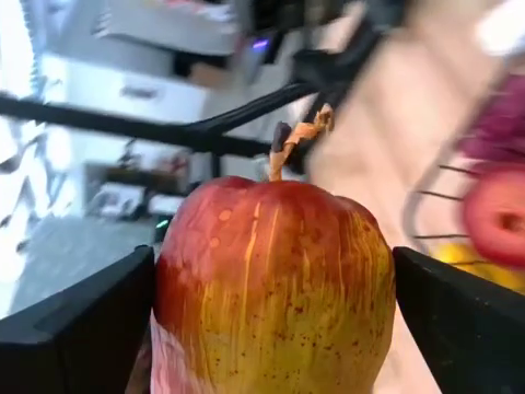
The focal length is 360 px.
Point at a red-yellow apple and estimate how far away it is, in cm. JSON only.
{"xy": [269, 286], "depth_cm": 8.2}
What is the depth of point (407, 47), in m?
0.515
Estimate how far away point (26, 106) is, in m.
0.607
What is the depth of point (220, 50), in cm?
529.5
